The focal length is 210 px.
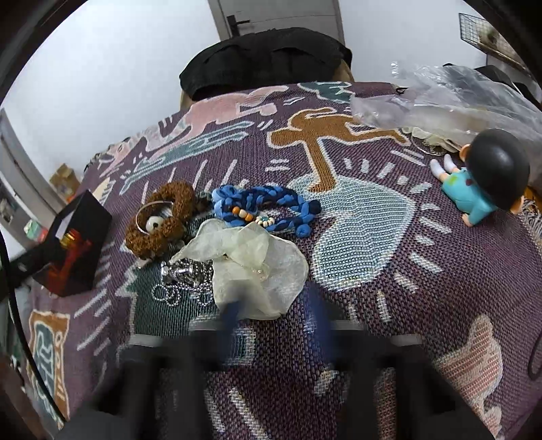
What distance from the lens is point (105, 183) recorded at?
0.31 meters

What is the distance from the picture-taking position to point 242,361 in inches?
4.17

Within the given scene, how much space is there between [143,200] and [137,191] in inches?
1.42

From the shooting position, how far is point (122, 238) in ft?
0.65

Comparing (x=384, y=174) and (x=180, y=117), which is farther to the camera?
(x=180, y=117)

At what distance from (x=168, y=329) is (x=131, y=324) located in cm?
4.3

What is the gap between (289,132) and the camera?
0.806ft

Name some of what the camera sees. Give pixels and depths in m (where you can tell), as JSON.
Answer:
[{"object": "red bracelet", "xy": [73, 252]}, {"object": "sheer cream pouch", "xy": [251, 267], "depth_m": 0.129}, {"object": "blue braided bracelet", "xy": [268, 205]}, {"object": "clear plastic bag", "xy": [451, 98]}, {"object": "silver ball chain", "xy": [183, 281]}]

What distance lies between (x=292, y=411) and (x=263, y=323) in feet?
0.19

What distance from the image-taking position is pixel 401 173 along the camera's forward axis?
0.560 ft

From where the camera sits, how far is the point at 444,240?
0.397ft

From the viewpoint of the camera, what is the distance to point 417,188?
15.6 cm

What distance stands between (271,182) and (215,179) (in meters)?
0.07

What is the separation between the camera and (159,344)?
59mm

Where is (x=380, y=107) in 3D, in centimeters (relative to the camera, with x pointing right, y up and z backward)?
(11.4, 13.5, -17.3)

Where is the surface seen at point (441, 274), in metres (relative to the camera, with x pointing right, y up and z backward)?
(0.115, -0.028, -0.107)

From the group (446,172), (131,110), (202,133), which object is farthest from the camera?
(131,110)

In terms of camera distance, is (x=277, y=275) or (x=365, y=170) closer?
(x=277, y=275)
